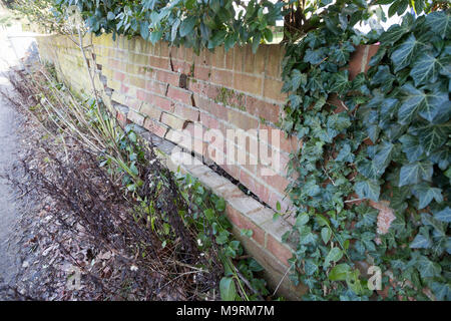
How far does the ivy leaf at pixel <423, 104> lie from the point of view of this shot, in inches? 24.4in
